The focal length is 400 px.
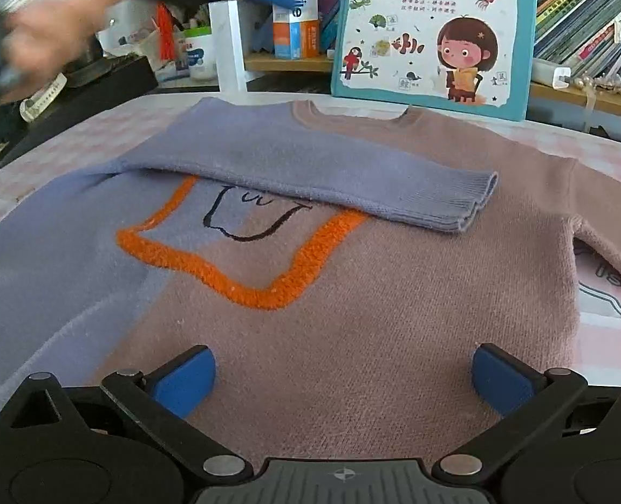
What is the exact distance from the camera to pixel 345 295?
7.23 inches

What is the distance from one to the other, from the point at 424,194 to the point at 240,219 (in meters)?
0.115

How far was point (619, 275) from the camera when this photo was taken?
183 mm

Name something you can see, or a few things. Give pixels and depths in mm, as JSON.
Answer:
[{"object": "fuzzy knit sweater", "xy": [382, 281], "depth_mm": 189}, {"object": "glossy picture book", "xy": [435, 0], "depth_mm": 395}]

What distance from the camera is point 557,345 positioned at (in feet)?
0.462

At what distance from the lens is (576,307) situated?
0.153 metres

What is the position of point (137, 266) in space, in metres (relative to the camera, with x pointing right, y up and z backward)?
(-0.097, -0.008, -0.210)

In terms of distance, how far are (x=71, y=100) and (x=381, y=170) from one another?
544 millimetres

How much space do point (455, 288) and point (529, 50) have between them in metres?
0.357

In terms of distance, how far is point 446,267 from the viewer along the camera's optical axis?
7.56 inches

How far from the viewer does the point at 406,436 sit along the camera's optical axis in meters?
0.123

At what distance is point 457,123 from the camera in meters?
0.343

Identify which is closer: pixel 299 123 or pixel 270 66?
pixel 299 123

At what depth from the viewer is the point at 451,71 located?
1.359 feet

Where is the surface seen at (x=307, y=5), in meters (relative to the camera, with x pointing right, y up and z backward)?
(-0.011, 0.347, -0.493)

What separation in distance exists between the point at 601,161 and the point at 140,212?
0.407m

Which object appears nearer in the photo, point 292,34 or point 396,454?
point 396,454

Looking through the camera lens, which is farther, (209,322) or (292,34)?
(292,34)
